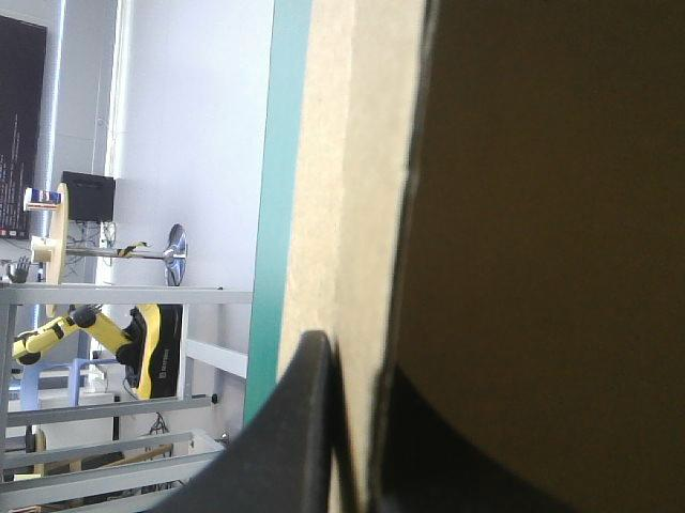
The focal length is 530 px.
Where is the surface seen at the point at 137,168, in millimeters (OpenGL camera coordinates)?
(-1454, 450, -3858)

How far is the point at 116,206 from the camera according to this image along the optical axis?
13.818 ft

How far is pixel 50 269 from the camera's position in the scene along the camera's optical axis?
120.70 inches

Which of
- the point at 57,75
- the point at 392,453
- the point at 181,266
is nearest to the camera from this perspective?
the point at 392,453

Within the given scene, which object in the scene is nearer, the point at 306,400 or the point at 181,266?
the point at 306,400

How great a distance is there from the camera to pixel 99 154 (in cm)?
438.3

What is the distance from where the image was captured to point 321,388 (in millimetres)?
90

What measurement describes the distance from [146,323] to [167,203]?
90.3 centimetres

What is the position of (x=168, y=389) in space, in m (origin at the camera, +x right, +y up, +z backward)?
(-0.864, -0.816, -2.716)

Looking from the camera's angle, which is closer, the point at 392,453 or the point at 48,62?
the point at 392,453

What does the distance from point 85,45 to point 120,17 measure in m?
0.363

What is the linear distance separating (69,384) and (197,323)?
1325 mm

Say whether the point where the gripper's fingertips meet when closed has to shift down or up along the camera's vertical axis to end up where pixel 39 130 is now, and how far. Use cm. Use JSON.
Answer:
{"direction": "up", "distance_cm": 80.7}

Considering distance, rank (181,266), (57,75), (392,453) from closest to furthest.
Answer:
(392,453), (181,266), (57,75)

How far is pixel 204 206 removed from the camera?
287.8 centimetres

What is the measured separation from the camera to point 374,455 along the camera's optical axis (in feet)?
0.233

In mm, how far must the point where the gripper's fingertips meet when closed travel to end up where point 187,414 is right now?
2962

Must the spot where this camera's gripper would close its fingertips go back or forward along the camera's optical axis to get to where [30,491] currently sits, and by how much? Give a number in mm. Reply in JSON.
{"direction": "forward", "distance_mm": 1399}

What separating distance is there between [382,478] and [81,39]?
16.325 ft

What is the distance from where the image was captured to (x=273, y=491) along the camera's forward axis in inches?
2.43

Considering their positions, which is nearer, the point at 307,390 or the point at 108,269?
the point at 307,390

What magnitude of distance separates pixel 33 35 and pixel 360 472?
16.189 ft

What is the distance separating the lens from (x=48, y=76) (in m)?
4.188

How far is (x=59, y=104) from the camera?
13.869 feet

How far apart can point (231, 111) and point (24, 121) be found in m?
2.378

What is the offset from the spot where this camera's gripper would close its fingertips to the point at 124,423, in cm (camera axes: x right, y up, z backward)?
(-135.4, -120.0, -326.6)

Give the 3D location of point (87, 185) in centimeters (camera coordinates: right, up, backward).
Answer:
(-196.3, 35.1, -417.6)
